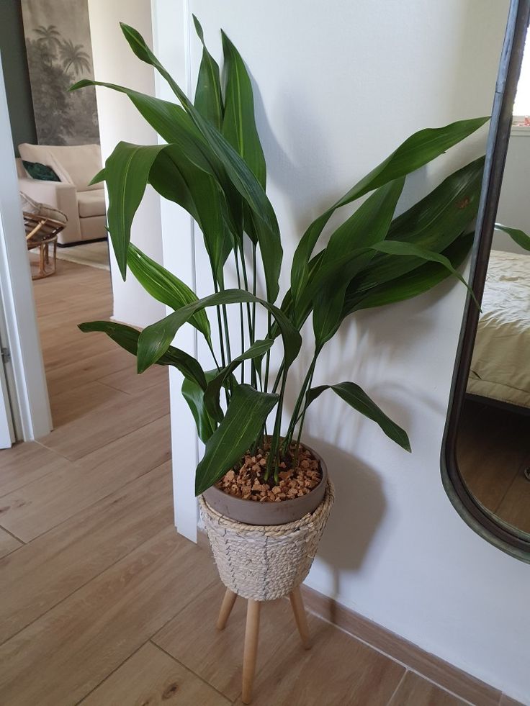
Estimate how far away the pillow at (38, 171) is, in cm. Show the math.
Opposite edges: (21, 160), (60, 180)
Actual size ≈ 38.5 cm
Apparent size = √((60 - 21)² + (180 - 160)²) = 44 px
Focal length ≈ 550 px
Depth = focal length · actual size / apparent size = 550 · 38.5 / 44 = 481.2 cm
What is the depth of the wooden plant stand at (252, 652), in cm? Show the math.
Opposite edges: (247, 601), (247, 705)
Actual size ≈ 21.0 cm
Apparent size = 705 - 601 = 104 px
Depth = focal length · actual size / apparent size = 550 · 21.0 / 104 = 111.1 cm
